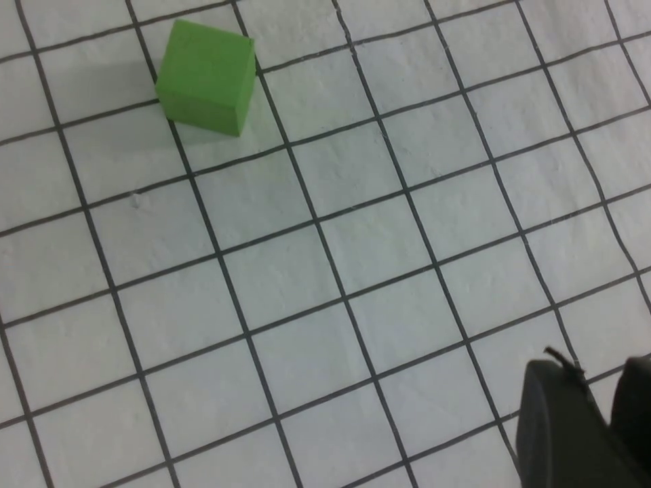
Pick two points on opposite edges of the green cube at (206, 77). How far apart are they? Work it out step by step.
True size: about 4.6 cm
Endpoints: (194, 126), (219, 29)
Size in pixels = sqrt((219 - 194)^2 + (126 - 29)^2) = 100 px
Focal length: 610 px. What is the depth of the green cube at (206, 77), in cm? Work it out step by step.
Distance = focal length * true size / size in pixels = 610 * 4.6 / 100 = 28.1 cm
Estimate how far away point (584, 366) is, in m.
0.308
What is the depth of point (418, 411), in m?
0.290
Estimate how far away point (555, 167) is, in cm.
32.4
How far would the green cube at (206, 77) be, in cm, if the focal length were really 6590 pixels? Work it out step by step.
Distance = focal length * true size / size in pixels = 6590 * 4.6 / 100 = 303.1 cm
